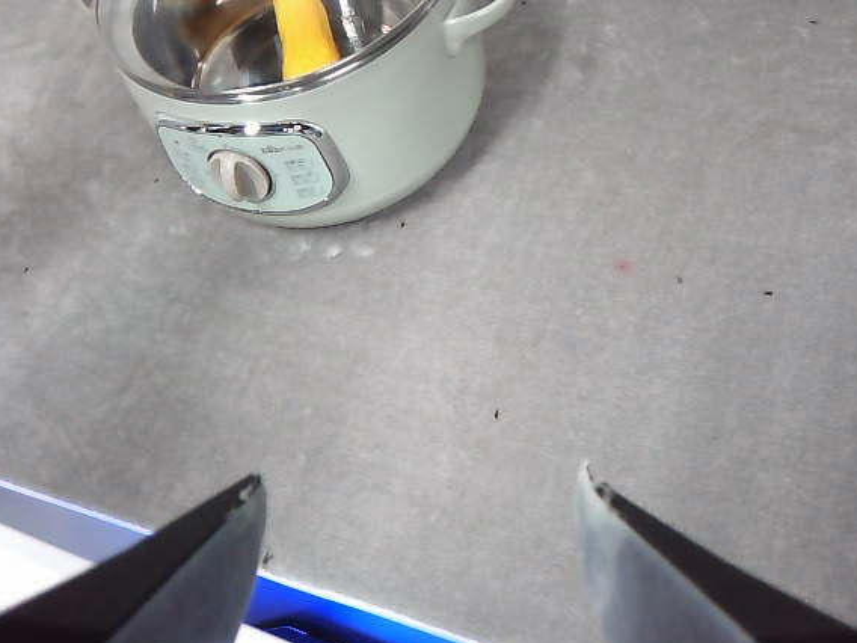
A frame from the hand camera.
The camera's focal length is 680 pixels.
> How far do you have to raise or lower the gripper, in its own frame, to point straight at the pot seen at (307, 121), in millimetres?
Up 58 mm
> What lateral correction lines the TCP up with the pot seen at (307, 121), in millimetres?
Left 72 mm
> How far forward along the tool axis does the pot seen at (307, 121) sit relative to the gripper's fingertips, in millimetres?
310 mm
